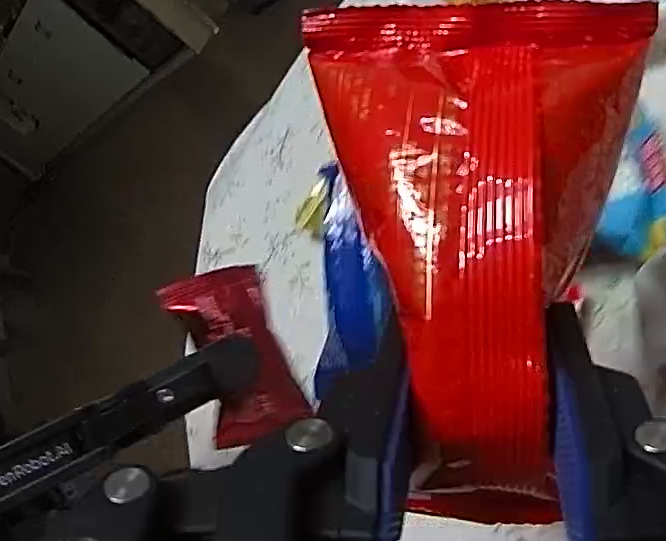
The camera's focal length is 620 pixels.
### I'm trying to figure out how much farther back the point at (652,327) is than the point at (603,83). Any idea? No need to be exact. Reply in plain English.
My estimate is 6 cm.

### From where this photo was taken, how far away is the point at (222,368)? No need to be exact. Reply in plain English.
24 cm.

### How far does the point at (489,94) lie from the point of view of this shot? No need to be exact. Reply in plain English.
Roughly 10 cm from the viewpoint.

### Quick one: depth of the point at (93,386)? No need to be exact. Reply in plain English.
213 cm, roughly.

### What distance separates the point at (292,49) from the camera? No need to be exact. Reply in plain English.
211 cm or so.

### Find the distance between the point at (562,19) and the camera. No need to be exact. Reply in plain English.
Somewhere near 10 cm.

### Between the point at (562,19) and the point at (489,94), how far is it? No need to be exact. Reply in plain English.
It's about 2 cm.

